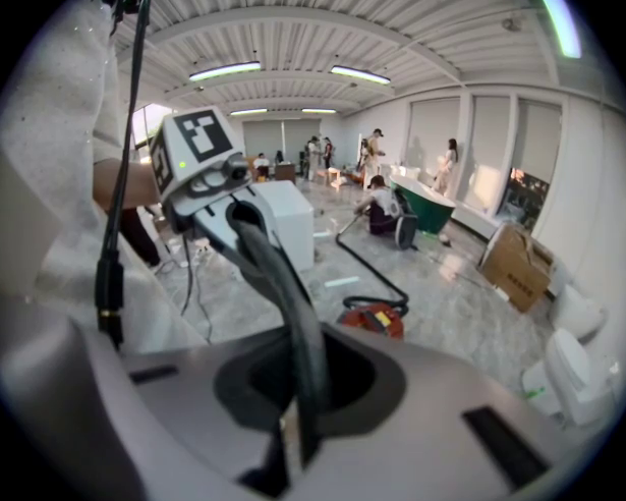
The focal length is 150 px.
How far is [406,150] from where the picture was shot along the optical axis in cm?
332.9

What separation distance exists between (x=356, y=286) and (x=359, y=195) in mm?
3040

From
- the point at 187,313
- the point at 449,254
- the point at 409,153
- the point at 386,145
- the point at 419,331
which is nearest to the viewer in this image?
the point at 419,331

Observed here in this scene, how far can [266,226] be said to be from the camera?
0.603 feet

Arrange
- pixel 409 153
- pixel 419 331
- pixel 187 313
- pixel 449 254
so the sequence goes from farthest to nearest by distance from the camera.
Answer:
1. pixel 409 153
2. pixel 449 254
3. pixel 187 313
4. pixel 419 331

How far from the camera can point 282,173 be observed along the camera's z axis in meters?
3.236

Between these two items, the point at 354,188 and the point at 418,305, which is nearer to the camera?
the point at 418,305

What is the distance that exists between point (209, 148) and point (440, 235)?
8.799 ft

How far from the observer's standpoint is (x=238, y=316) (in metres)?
1.038

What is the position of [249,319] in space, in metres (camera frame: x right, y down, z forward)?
(-0.464, 0.506, 1.026)

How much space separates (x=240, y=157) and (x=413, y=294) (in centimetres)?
147.0

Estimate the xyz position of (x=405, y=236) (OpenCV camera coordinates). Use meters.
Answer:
(1.098, -0.162, 1.646)

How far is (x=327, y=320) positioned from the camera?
1.029 metres

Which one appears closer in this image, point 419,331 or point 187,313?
point 419,331

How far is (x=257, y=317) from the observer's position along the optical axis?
1043mm

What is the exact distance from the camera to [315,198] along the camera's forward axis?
3402 mm

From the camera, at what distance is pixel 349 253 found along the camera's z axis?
167.0cm

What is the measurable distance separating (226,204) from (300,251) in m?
1.195

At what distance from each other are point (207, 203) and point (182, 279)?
5.708ft

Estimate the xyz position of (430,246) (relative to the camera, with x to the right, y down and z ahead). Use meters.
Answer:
(1.553, -0.044, 1.738)

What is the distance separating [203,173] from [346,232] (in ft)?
6.608

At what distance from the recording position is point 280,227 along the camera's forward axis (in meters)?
1.150

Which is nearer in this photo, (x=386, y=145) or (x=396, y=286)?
(x=396, y=286)
